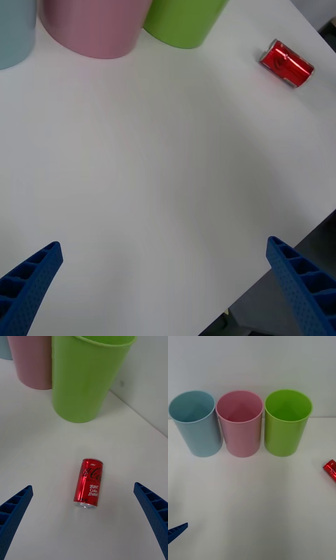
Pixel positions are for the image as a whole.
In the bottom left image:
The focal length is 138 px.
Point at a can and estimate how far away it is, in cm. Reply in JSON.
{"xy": [89, 482], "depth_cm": 28.9}
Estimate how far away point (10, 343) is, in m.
0.345
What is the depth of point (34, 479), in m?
0.316
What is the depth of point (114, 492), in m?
0.342
